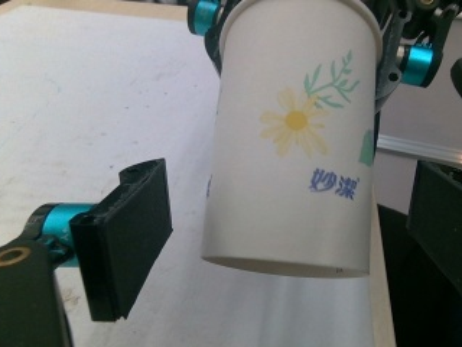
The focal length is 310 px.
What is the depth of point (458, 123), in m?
1.306
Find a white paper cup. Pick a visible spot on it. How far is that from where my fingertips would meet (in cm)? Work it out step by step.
Where the fingertips would meet: pixel (288, 193), depth: about 11.4 cm
White paper cup: pixel (288, 227), depth: about 8.5 cm
Ahead = object depth - fingertip depth = 8.5 - 11.4 = -2.9 cm
Right of the fingertips: about -0.2 cm
Down from the fingertips: about 0.7 cm
Distance = sqrt(ahead^2 + right^2 + down^2) = sqrt((-2.9)^2 + (-0.2)^2 + 0.7^2) = 3.0 cm
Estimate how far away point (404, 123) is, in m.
1.296
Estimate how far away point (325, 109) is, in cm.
9.7
